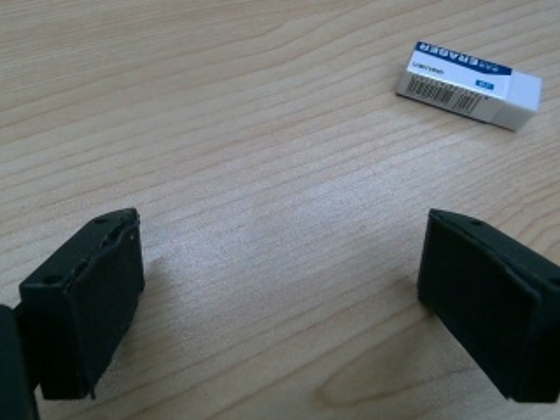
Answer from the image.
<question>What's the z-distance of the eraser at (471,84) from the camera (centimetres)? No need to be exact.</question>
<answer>13</answer>
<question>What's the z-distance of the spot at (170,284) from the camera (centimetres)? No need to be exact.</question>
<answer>10</answer>
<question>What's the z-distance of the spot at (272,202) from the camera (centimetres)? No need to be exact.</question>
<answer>12</answer>
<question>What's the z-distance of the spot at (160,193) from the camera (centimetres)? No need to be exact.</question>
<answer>12</answer>
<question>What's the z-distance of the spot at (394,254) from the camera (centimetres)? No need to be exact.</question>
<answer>11</answer>
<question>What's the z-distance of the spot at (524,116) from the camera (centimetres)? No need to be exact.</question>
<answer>13</answer>
